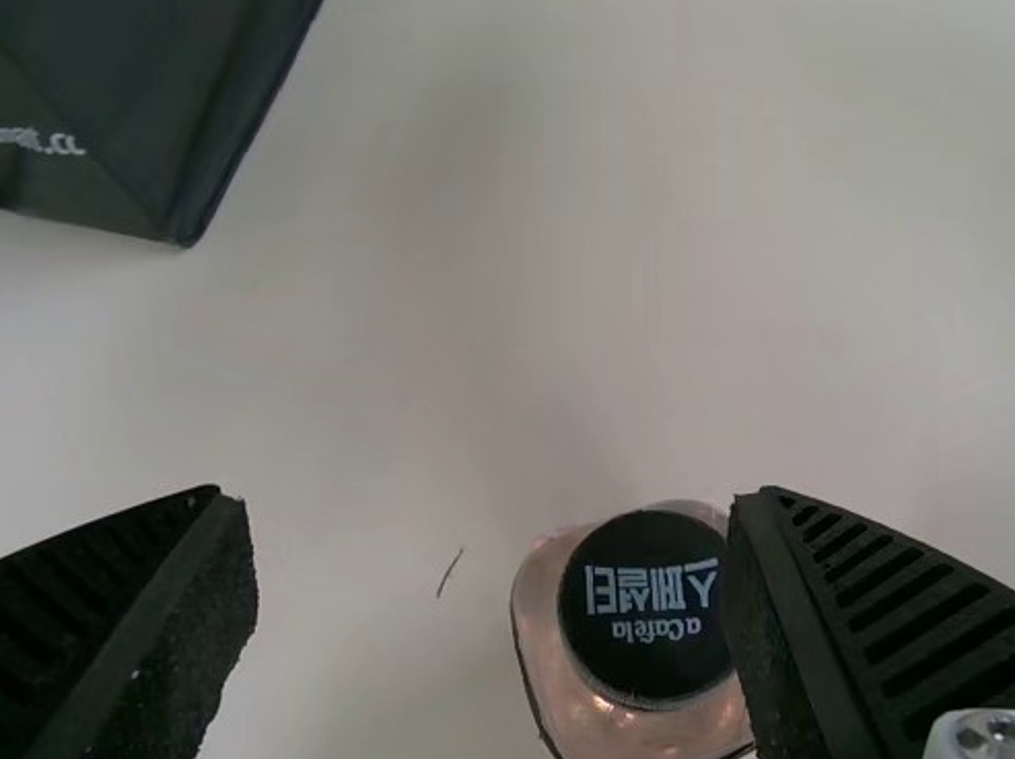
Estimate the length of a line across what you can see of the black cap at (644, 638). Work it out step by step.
Real span ≈ 3.9 cm
Edge pixels: (637, 513), (648, 708)
Span in pixels = √((648 - 637)² + (708 - 513)²) = 195 px
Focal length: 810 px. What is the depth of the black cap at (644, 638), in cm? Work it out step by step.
Depth = focal length × real span / span in pixels = 810 × 3.9 / 195 = 16.2 cm
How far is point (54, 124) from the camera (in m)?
0.338
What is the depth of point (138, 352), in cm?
38.5
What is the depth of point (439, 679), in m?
0.319
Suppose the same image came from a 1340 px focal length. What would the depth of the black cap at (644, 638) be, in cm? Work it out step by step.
Depth = focal length × real span / span in pixels = 1340 × 3.9 / 195 = 26.8 cm
